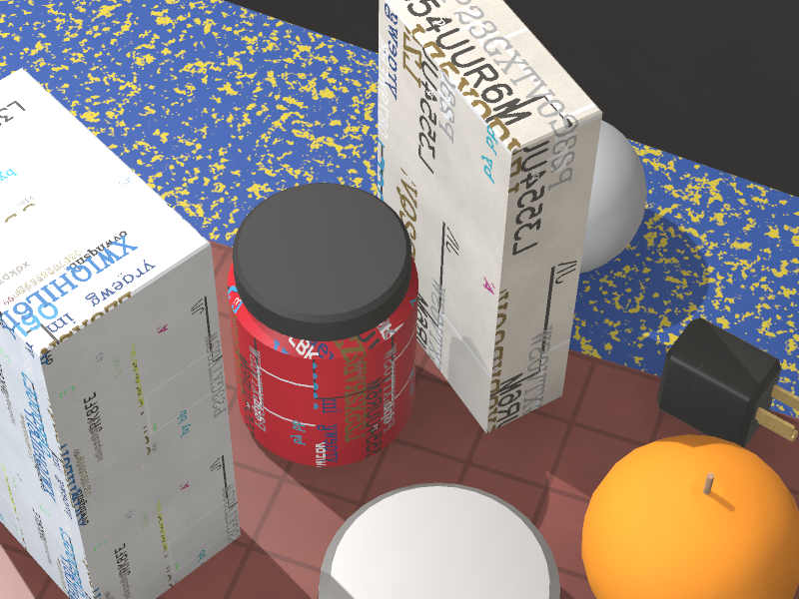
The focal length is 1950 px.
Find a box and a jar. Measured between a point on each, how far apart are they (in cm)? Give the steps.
Box: pixel (486, 194), depth ≈ 66.1 cm
Jar: pixel (324, 323), depth ≈ 67.5 cm
Offset in the image plane ≈ 7.1 cm
Depth offset = 67.5 − 66.1 = 1.4 cm
Distance = √(offset in the image plane² + depth offset²) = √(7.1² + 1.4²) = 7.2 cm
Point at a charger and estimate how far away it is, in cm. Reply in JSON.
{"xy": [722, 385], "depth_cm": 73.2}
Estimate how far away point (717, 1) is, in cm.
112.6
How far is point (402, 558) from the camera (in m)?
0.687
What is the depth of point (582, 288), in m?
0.807
